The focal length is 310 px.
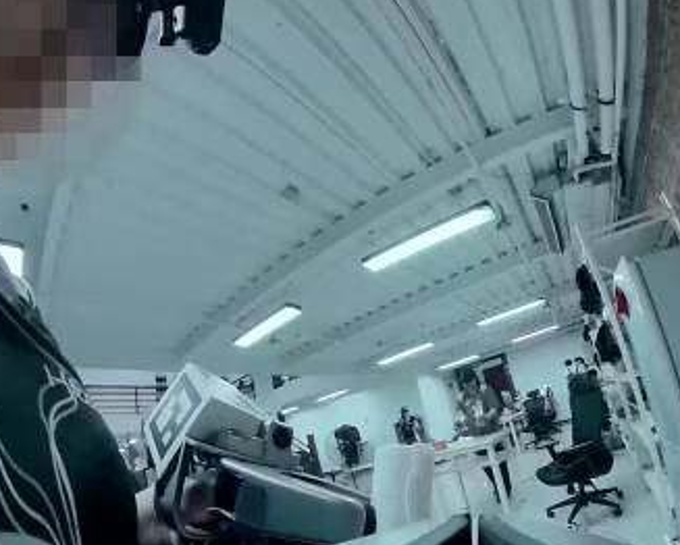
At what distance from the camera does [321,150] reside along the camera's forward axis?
7.769 feet

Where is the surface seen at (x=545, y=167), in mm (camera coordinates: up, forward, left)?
(1057, 2429, -1732)

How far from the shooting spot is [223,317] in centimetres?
407.1

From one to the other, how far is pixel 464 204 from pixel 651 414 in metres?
2.397

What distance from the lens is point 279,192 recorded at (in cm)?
268.6

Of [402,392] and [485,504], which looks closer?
[485,504]

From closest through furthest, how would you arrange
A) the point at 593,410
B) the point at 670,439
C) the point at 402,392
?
the point at 670,439
the point at 593,410
the point at 402,392

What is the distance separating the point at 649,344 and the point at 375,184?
2316mm

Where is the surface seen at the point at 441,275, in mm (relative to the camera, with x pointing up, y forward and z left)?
(-10, 4088, -1327)

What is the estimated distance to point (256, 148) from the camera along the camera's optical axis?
2.291 m

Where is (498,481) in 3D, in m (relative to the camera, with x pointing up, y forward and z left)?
(-1.852, 2.109, -1.288)

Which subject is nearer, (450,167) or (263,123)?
(263,123)

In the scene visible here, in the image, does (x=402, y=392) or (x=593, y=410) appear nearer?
(x=593, y=410)

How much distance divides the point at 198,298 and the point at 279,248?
1.290 metres

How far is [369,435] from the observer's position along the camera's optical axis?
4.106 m

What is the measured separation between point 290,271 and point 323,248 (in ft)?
1.561

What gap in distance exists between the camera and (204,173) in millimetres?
2414

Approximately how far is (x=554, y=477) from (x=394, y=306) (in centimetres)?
310.3

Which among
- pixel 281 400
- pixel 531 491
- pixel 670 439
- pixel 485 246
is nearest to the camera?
pixel 670 439

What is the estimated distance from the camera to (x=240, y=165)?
2399 mm

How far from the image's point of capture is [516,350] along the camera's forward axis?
371.7 cm

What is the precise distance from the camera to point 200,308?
4.101m

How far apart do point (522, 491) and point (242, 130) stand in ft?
13.578
